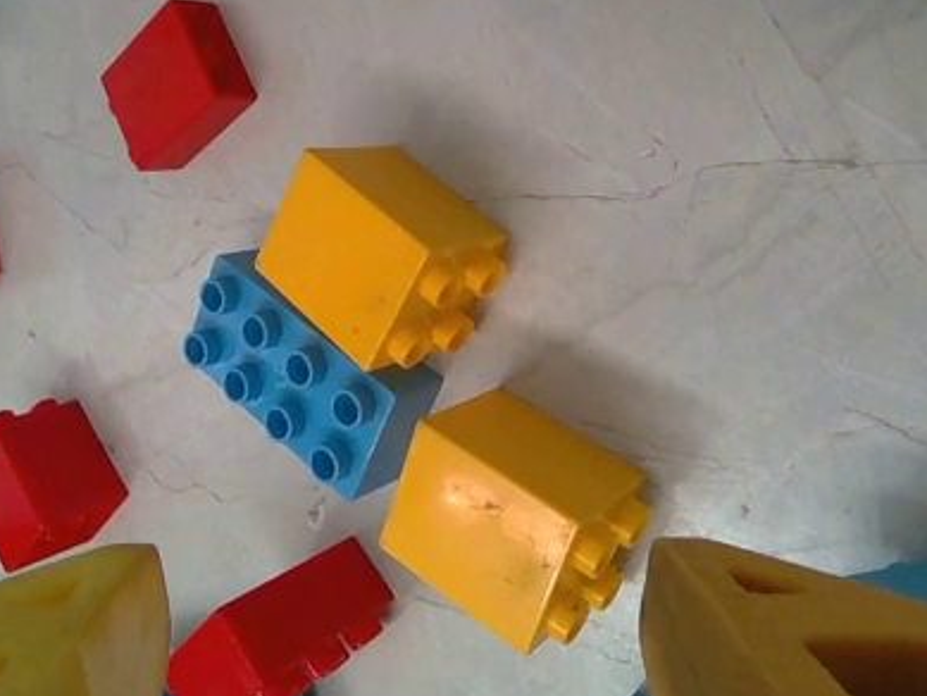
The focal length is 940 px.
Operator: Turned a quarter turn counterclockwise, would the blue brick near 306,370 sit above the yellow brick near 506,513 in the picture?
Robot: no
Operator: If a banner gradually covered the image from the bottom up, which of the yellow brick near 506,513 or the blue brick near 306,370 would be hidden first?
Robot: the yellow brick
